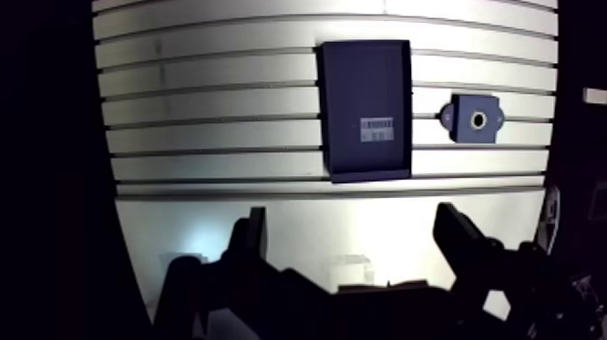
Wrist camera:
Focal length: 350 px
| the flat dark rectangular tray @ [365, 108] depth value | 51.1 cm. |
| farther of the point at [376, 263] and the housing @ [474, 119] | The point at [376, 263]. |
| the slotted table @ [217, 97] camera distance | 51.4 cm. |
